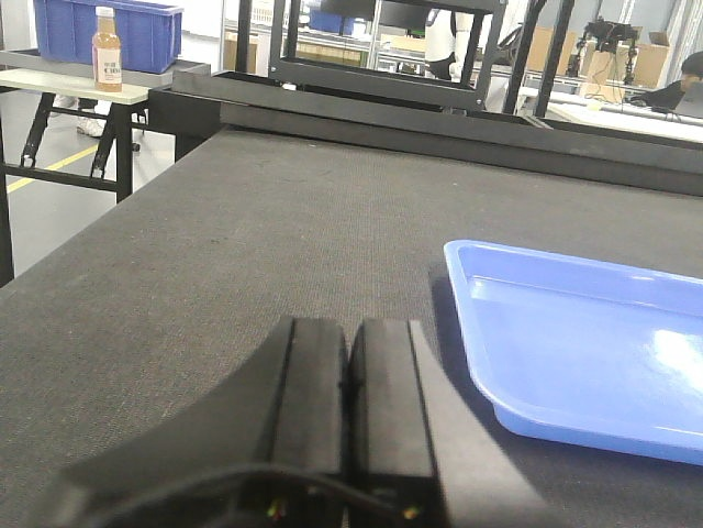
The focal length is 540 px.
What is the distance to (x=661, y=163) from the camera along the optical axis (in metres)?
0.991

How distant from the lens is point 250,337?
1.297ft

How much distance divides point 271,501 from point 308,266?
17.87 inches

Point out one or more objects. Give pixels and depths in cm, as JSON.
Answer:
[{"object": "blue tray", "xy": [583, 352], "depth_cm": 44.4}, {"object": "deep blue bin", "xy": [148, 37], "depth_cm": 149.1}]

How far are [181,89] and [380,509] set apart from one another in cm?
102.8

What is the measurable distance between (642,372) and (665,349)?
0.182ft

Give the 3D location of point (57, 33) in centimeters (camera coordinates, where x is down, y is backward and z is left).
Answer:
(-55.2, -146.5, 75.3)

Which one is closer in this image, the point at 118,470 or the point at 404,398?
the point at 118,470

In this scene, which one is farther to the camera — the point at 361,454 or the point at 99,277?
the point at 99,277

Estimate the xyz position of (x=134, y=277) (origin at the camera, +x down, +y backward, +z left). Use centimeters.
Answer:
(3.2, -45.7, 17.1)

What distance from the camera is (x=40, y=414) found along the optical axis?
298 mm

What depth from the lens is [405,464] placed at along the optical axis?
0.243ft

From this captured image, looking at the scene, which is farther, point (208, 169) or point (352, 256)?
point (208, 169)

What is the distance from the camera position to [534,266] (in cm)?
53.6

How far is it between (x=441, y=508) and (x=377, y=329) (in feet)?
0.146

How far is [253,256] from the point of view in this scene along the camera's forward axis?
1.729 ft

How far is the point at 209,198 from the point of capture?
0.666 meters

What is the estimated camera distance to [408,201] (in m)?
0.757
